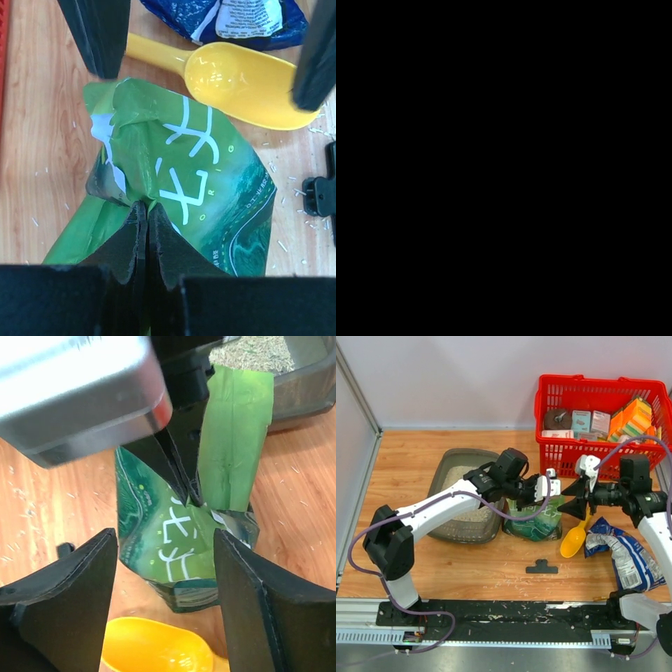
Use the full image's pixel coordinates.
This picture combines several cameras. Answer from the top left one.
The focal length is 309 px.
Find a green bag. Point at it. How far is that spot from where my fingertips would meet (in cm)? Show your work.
Where the fingertips would meet: pixel (147, 209), depth: about 14.9 cm
Green bag: pixel (192, 177), depth: about 15.8 cm
Ahead = object depth - fingertip depth = 15.8 - 14.9 = 0.9 cm
Right of the fingertips: about 2.3 cm
Down from the fingertips: about -1.5 cm
Straight-line distance = sqrt(ahead^2 + right^2 + down^2) = sqrt(0.9^2 + 2.3^2 + (-1.5)^2) = 2.9 cm
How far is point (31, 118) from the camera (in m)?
0.37
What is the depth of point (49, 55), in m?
0.37
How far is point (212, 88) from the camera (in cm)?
29.7
